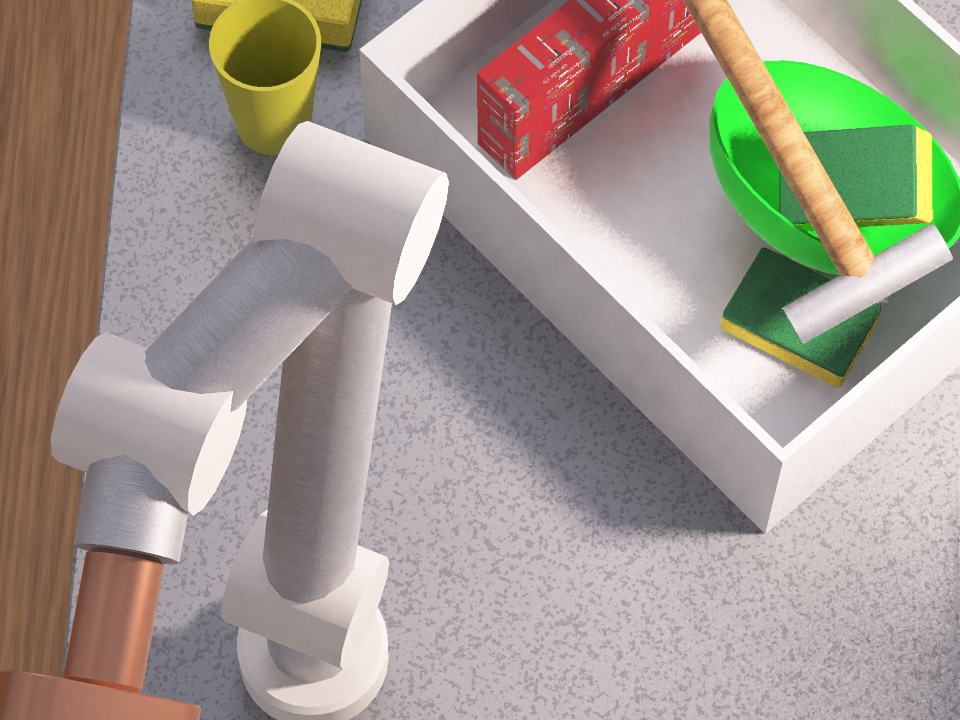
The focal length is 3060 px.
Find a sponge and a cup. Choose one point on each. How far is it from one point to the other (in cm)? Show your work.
Sponge: at (776, 331), depth ≈ 204.5 cm
Cup: at (267, 60), depth ≈ 211.7 cm
Gap in the image plane ≈ 39.3 cm
Depth gap = 211.7 - 204.5 = 7.2 cm
Total distance = √(gap in the image plane² + depth gap²) = √(39.3² + 7.2²) = 40.0 cm
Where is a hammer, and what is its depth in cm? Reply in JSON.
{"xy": [813, 189], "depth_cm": 195.9}
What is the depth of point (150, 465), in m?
1.580
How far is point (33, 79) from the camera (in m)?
3.117
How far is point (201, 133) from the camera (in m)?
2.137
